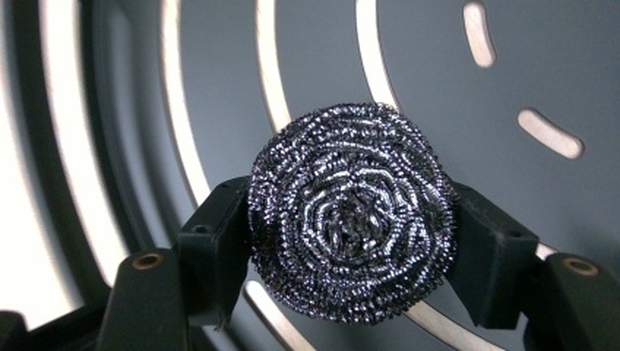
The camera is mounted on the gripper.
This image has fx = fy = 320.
> Would a 0.07 metres slot accommodate the round steel-wool scourer at pixel <351, 195> widthwise? Answer yes or no.
yes
> The round steel-wool scourer at pixel <351, 195> is how far from the camera? Reply in plain English.
The depth is 0.067 metres.
